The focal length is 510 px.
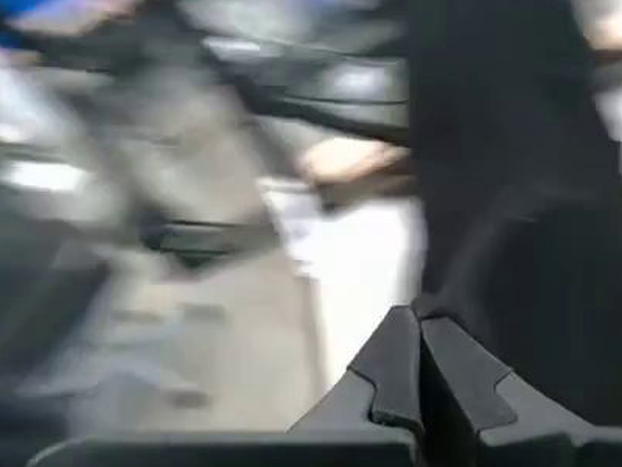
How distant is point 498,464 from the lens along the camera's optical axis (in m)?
0.052

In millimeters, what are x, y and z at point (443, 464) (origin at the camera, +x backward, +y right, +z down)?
(-74, 20, 35)

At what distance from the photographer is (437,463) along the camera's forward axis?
0.078 m

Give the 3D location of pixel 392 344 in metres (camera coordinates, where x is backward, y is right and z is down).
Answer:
(-0.082, 0.014, 0.019)

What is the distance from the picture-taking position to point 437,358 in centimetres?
7.7

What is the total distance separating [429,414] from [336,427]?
0.095 ft

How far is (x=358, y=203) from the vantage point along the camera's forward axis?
78.4cm

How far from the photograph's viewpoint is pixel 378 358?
77 millimetres

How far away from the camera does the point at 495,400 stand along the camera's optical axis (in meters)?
0.063

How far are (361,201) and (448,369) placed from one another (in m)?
0.716

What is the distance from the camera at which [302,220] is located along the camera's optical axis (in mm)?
785

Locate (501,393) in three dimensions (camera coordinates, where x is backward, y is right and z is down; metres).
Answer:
(-0.065, 0.026, 0.021)

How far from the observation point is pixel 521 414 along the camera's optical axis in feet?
0.194

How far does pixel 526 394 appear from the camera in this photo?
0.064 meters
